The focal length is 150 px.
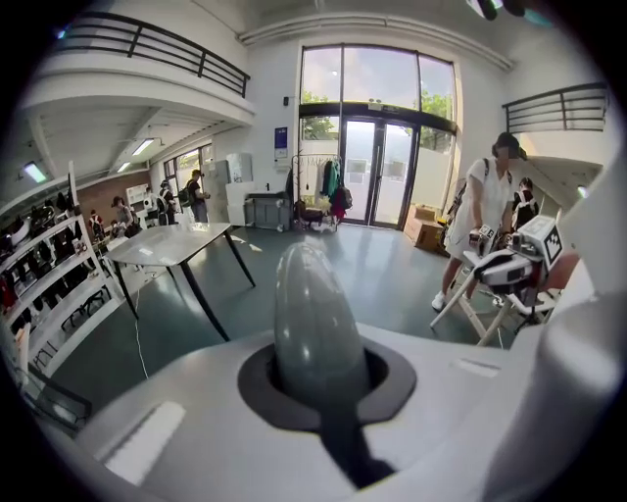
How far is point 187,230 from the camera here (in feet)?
3.15

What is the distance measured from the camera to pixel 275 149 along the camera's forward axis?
281.8 centimetres

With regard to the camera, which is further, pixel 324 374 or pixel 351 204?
pixel 351 204

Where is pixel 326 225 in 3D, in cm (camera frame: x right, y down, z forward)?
(24.2, -53.4, 323.3)

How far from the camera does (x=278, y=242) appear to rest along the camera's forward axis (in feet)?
8.28

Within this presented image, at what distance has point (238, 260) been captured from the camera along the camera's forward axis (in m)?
1.29

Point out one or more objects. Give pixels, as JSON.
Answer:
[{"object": "dark-legged table", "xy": [171, 246]}]

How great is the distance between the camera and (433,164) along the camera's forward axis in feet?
8.11

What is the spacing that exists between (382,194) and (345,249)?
174.2 cm

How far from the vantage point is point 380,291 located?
1503 mm

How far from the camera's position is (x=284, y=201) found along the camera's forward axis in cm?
286.2

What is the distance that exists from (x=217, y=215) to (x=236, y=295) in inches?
113.39

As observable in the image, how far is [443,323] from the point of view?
1.07 m

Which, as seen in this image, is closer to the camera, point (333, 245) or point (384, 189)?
point (333, 245)

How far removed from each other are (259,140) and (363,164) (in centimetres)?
240.5

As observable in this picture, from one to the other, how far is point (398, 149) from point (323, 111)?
70.59 inches

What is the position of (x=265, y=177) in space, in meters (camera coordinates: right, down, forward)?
(-1.161, -1.662, 3.160)

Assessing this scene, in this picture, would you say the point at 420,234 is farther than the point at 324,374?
Yes
